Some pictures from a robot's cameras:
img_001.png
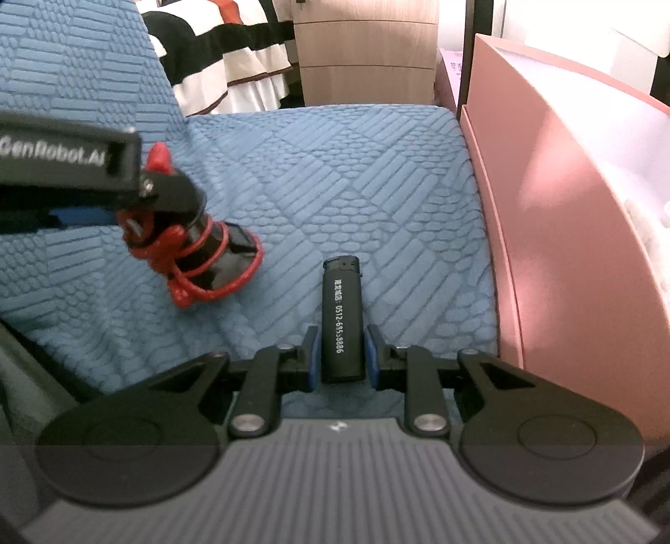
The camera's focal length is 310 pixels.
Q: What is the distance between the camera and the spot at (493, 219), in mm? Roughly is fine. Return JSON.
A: {"result_mm": 199}
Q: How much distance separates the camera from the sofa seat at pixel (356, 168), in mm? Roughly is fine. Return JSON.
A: {"result_mm": 275}
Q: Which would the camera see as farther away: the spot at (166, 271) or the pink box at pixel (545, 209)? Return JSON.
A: {"result": "spot at (166, 271)"}
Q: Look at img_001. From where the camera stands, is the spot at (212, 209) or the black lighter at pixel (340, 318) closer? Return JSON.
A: {"result": "black lighter at pixel (340, 318)"}
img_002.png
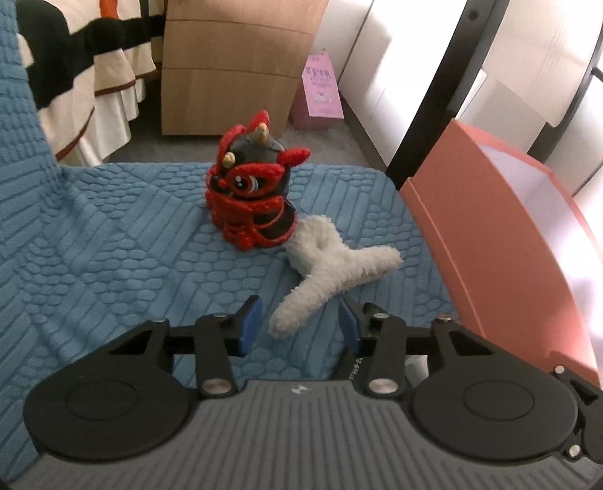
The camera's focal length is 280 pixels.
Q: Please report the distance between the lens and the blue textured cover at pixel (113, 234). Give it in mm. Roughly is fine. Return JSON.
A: {"result_mm": 190}
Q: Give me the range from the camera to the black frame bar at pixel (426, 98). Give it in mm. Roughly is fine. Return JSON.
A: {"result_mm": 259}
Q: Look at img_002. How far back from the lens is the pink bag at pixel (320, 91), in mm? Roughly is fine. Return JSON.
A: {"result_mm": 986}
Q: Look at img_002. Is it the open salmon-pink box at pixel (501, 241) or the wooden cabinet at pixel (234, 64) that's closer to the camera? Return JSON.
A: {"result": "open salmon-pink box"}
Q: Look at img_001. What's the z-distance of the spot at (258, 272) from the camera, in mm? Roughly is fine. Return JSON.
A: {"result_mm": 217}
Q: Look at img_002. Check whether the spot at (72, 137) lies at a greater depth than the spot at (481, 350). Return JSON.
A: {"result": true}
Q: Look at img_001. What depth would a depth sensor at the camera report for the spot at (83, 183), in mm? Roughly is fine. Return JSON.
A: {"result_mm": 58}
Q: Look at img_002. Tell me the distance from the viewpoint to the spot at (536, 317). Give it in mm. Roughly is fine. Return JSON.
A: {"result_mm": 148}
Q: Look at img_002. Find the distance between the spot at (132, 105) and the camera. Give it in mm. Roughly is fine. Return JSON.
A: {"result_mm": 551}
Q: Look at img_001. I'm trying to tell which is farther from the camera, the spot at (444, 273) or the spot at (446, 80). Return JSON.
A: {"result": "spot at (446, 80)"}
